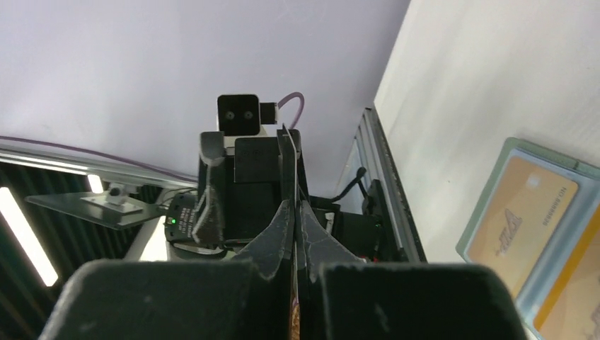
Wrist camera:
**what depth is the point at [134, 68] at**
23.8 inches

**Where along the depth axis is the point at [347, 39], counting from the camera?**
22.5 inches

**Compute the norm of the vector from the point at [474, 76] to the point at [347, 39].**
13.0 inches

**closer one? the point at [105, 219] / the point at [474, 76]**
The point at [474, 76]

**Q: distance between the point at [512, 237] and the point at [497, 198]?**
1.3 inches

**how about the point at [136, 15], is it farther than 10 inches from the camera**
Yes

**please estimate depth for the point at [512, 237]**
8.0 inches

